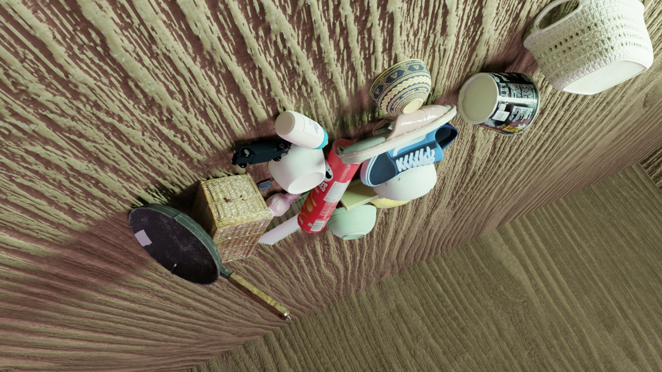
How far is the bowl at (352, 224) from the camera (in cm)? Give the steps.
Opposite edges: (327, 225), (376, 219)
Real span parallel to the image plane ~ 13.9 cm
Span in pixels = sqrt((376 - 327)**2 + (225 - 219)**2) = 49 px
Focal length ~ 470 px
Distance from the camera = focal length * real span / span in pixels = 470 * 13.9 / 49 = 133.3 cm
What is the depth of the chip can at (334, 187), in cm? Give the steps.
Opposite edges: (352, 140), (307, 232)
Real span parallel to the image plane ~ 22.1 cm
Span in pixels = sqrt((352 - 307)**2 + (232 - 140)**2) = 102 px
Distance from the camera = focal length * real span / span in pixels = 470 * 22.1 / 102 = 101.8 cm
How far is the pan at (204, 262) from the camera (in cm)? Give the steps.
Opposite edges: (163, 205), (284, 320)
Real span parallel to the image plane ~ 31.2 cm
Span in pixels = sqrt((284 - 163)**2 + (320 - 205)**2) = 167 px
Distance from the camera = focal length * real span / span in pixels = 470 * 31.2 / 167 = 87.8 cm
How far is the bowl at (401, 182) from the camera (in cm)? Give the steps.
Opposite edges: (379, 196), (435, 170)
Real span parallel to the image plane ~ 14.4 cm
Span in pixels = sqrt((435 - 379)**2 + (196 - 170)**2) = 62 px
Distance from the camera = focal length * real span / span in pixels = 470 * 14.4 / 62 = 109.2 cm
